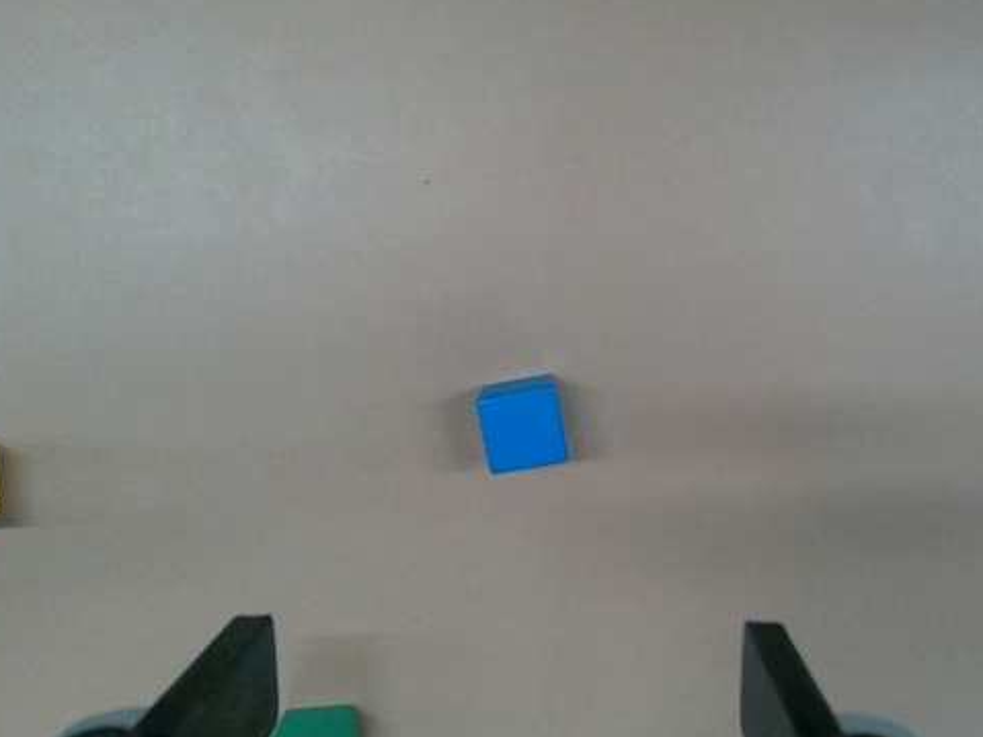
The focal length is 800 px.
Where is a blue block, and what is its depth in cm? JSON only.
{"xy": [520, 419], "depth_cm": 49.3}
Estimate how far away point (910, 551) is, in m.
0.569
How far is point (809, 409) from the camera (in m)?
0.551
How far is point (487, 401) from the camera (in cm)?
49.1
